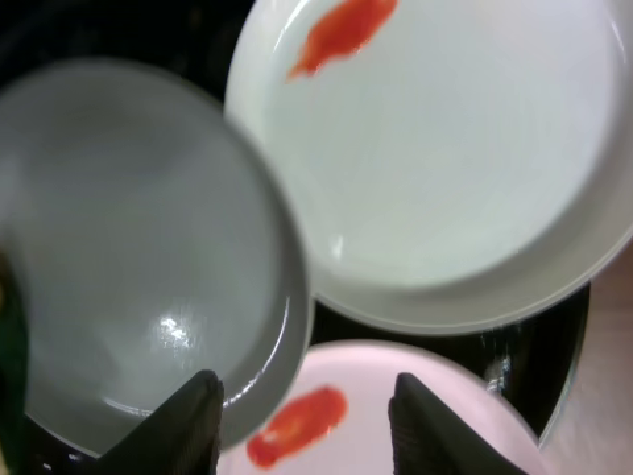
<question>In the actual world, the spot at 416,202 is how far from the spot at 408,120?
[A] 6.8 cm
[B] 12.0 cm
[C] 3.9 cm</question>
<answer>C</answer>
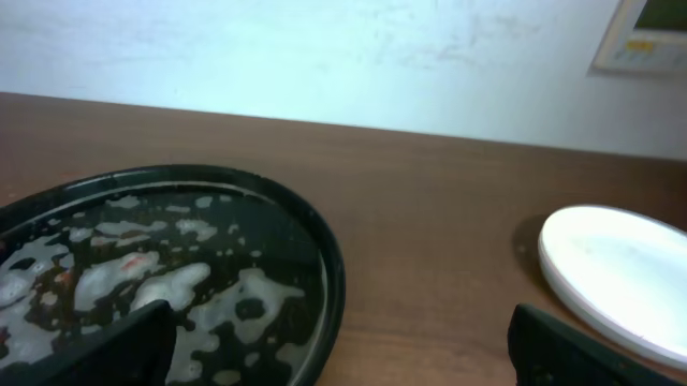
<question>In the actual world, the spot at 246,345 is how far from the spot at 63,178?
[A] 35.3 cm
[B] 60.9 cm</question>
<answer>A</answer>
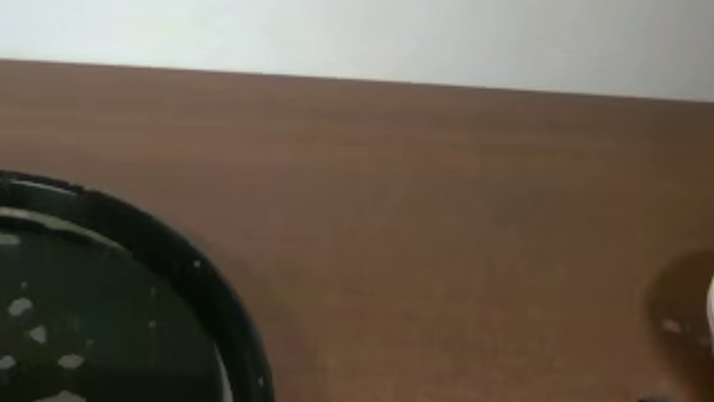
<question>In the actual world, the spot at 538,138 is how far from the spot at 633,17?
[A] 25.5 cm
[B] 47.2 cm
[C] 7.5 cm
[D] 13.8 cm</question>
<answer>D</answer>
